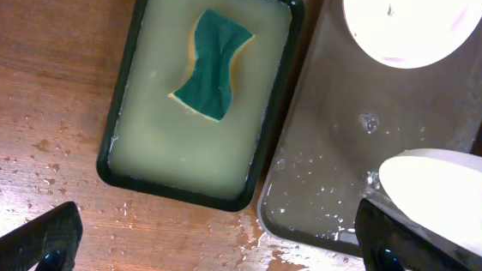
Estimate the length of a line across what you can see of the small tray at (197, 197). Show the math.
True span ≈ 20.6 cm
Edge pixels: (121, 65), (281, 104)
Apparent span = √((281 - 121)² + (104 - 65)²) = 165 px
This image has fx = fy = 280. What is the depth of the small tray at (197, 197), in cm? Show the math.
Depth = focal length · true span / apparent span = 280 · 20.6 / 165 = 35.0 cm
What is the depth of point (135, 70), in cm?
34.2
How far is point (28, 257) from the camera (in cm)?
7.0
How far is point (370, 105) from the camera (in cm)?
38.3
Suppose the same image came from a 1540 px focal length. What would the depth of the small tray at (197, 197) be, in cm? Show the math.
Depth = focal length · true span / apparent span = 1540 · 20.6 / 165 = 192.3 cm
